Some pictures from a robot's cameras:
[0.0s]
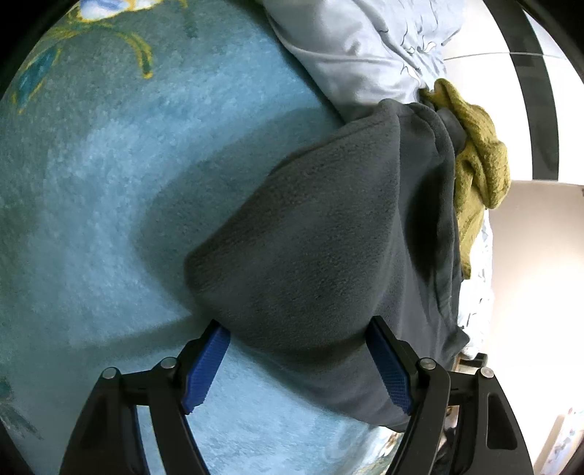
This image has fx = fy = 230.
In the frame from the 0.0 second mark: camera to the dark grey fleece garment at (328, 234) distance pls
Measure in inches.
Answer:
around 3.7 inches
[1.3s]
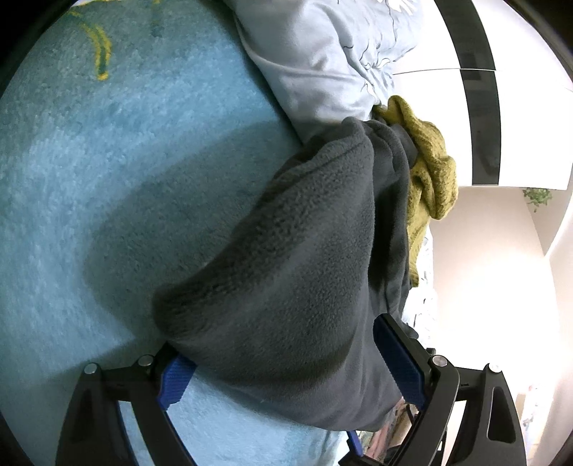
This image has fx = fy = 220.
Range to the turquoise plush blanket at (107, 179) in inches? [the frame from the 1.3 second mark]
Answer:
around 2.9 inches
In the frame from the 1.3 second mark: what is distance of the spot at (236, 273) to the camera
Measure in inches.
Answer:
around 2.4 inches
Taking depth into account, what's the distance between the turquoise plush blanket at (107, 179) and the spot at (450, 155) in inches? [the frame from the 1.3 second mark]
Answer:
around 71.8 inches
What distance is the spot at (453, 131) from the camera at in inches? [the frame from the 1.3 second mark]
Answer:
around 40.5 inches
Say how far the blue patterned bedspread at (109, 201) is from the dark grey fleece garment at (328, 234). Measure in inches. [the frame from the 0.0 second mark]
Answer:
around 4.3 inches
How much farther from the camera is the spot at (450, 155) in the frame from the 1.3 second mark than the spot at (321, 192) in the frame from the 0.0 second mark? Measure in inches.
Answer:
43.4 inches
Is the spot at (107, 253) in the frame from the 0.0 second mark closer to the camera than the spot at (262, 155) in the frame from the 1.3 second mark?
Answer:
yes
